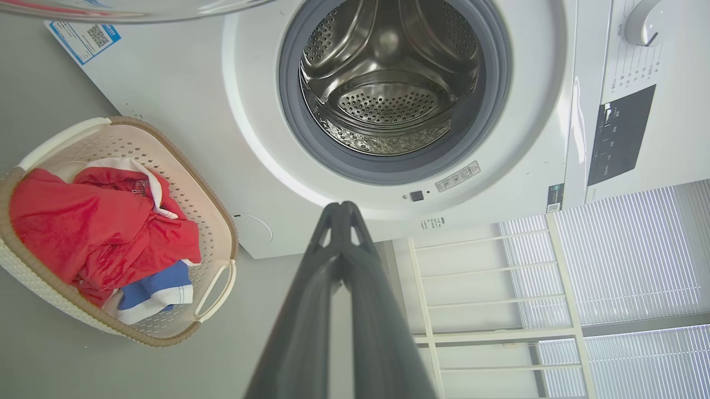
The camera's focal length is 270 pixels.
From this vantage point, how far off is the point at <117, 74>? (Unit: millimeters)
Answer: Approximately 426 mm.
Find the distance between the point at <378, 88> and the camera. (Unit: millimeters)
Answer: Approximately 788 mm.
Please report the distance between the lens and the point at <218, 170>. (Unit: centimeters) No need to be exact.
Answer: Approximately 53 cm.
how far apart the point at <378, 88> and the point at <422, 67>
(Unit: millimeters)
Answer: Approximately 133 mm.
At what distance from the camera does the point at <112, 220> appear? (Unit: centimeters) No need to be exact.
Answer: Approximately 35 cm.
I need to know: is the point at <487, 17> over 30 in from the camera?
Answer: No.
